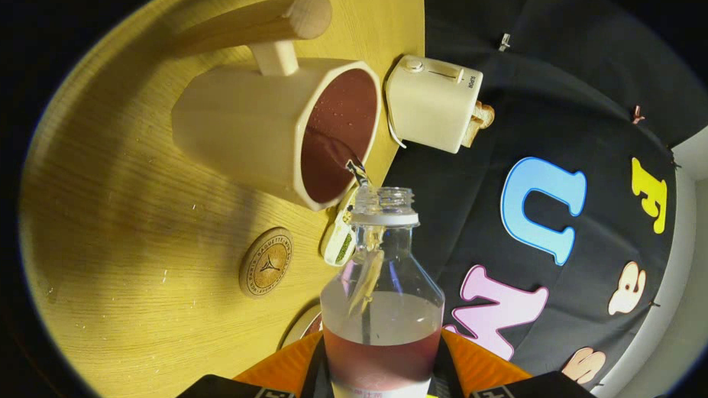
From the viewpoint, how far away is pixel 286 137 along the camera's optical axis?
0.079m

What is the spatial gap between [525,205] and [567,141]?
0.346m

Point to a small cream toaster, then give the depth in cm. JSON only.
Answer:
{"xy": [434, 102], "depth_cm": 36.5}

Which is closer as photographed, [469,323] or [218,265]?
[218,265]

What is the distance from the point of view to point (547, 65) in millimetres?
630

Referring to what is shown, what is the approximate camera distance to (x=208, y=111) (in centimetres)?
9.4

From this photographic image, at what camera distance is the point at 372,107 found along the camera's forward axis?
0.431 ft

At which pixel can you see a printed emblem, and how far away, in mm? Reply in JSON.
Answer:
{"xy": [266, 262], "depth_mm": 244}

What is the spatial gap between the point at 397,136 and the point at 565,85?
81.8 centimetres

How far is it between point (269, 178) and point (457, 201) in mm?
627

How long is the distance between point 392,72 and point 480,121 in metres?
0.191

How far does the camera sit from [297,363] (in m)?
0.090

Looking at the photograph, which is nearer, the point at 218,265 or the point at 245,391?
the point at 245,391

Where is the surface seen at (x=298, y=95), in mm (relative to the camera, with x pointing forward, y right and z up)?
(77, -20, 40)

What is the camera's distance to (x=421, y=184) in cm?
66.8

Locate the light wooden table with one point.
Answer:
[120,194]

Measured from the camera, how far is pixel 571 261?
20.61 inches

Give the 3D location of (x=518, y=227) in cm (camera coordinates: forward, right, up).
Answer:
(58.6, 45.7, -8.0)

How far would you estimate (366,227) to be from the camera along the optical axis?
3.96 inches

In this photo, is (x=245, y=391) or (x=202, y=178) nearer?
(x=245, y=391)

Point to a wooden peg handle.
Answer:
(303, 17)
